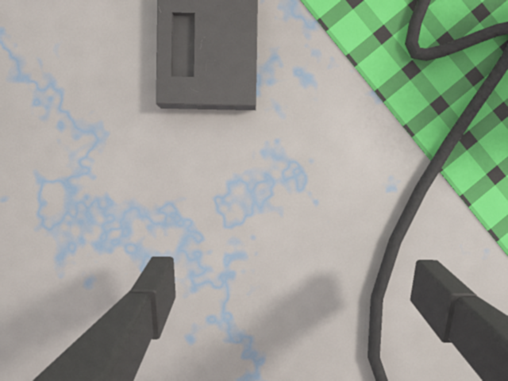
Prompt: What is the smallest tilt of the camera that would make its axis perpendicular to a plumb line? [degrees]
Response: 89 degrees

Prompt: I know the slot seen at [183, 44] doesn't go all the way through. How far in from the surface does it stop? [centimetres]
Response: 0.3 cm

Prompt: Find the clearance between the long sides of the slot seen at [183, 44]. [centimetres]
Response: 1.1 cm

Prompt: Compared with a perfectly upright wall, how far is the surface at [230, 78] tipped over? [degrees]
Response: 90 degrees

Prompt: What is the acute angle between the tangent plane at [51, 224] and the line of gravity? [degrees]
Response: 90 degrees

